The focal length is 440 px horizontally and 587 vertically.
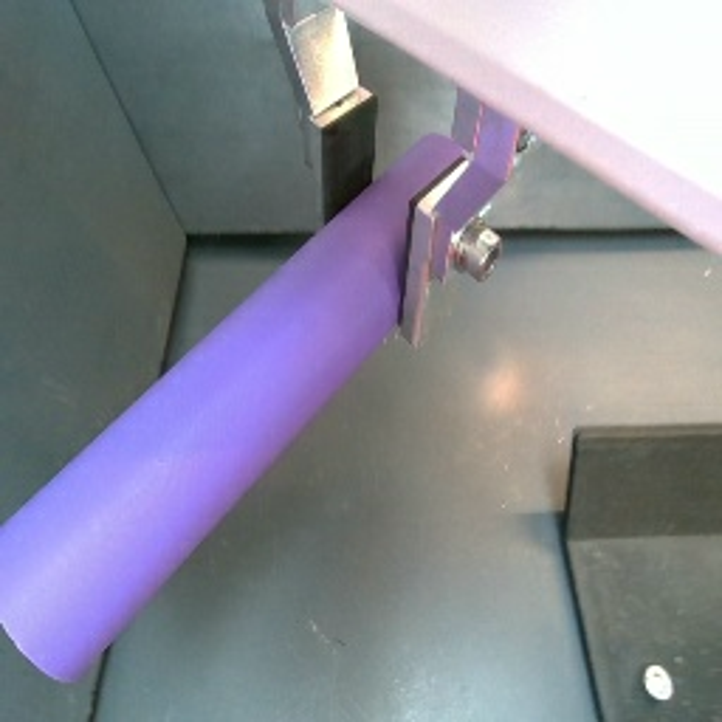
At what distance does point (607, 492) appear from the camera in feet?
0.652

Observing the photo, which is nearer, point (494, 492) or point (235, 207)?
point (494, 492)

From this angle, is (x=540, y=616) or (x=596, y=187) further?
(x=596, y=187)

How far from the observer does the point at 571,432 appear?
0.768ft

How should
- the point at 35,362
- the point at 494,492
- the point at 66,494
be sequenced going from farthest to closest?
the point at 494,492
the point at 35,362
the point at 66,494

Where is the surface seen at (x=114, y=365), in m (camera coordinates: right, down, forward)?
(-0.119, 0.000, 0.219)

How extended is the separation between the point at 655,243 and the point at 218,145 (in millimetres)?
288

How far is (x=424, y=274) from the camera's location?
0.445 feet

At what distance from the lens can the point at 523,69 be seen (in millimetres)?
61

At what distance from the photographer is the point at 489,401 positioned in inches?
9.51

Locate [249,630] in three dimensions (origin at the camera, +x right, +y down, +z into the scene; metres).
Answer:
(-0.045, 0.088, 0.194)

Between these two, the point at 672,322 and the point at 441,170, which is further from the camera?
the point at 672,322

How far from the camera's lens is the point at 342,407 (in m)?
0.239

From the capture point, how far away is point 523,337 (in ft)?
0.852

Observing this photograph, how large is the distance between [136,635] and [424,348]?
0.179 m

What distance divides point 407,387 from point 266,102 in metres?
0.154

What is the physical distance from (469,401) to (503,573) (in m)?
0.069

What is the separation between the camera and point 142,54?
10.20 inches

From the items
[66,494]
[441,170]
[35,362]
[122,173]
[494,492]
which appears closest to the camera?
[66,494]

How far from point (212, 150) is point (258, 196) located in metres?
0.033

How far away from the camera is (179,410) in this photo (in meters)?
0.122

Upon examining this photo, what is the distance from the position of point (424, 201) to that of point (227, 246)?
0.192 meters

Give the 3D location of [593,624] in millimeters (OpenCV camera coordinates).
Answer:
(104, 85, 189)
